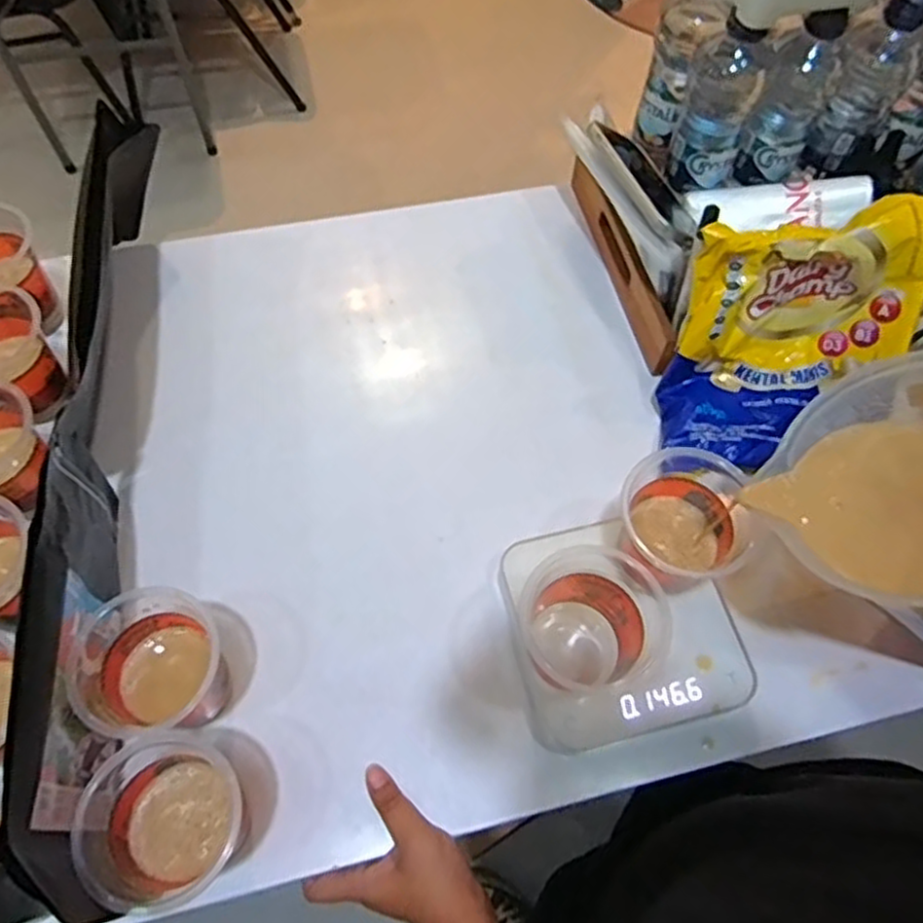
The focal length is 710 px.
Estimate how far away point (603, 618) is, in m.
0.458
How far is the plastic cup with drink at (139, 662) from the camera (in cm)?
49.0
